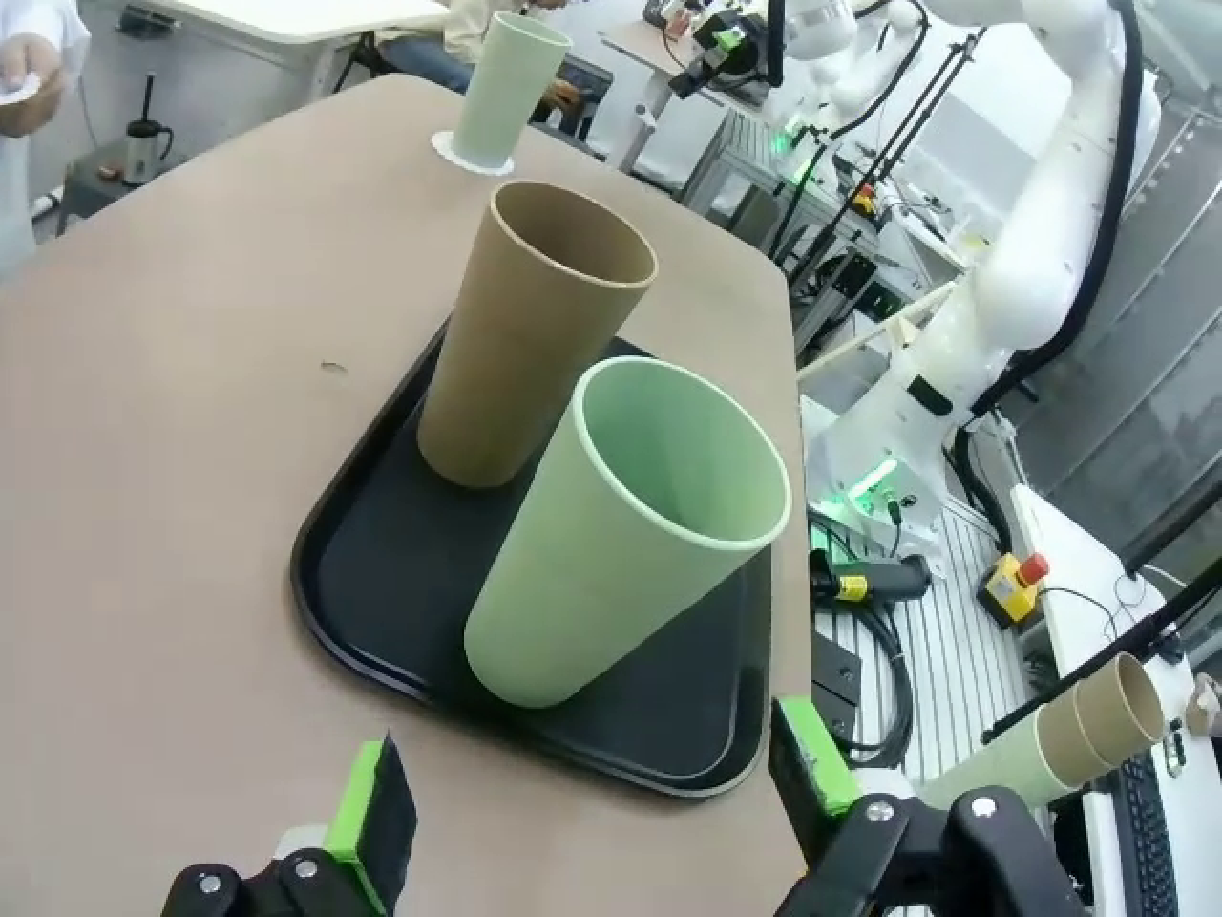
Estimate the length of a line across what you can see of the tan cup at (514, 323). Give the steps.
True size ≈ 16.6 cm
Opposite edges: (425, 457), (596, 203)
Size in pixels = sqrt((596 - 425)^2 + (457 - 203)^2) = 306 px
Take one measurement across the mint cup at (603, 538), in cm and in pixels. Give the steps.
True size ≈ 7.3 cm
Opposite edges: (524, 501), (711, 589)
Size in pixels = sqrt((711 - 524)^2 + (589 - 501)^2) = 207 px
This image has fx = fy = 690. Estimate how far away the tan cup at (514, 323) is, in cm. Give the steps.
Depth = focal length * true size / size in pixels = 690 * 16.6 / 306 = 37.4 cm
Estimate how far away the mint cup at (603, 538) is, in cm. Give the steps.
Depth = focal length * true size / size in pixels = 690 * 7.3 / 207 = 24.3 cm
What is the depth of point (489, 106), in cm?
62.9
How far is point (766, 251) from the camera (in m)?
2.141
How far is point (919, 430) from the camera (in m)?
0.769
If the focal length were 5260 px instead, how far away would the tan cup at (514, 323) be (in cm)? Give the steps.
Depth = focal length * true size / size in pixels = 5260 * 16.6 / 306 = 285.3 cm
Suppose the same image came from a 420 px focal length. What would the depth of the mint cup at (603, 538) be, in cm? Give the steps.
Depth = focal length * true size / size in pixels = 420 * 7.3 / 207 = 14.8 cm
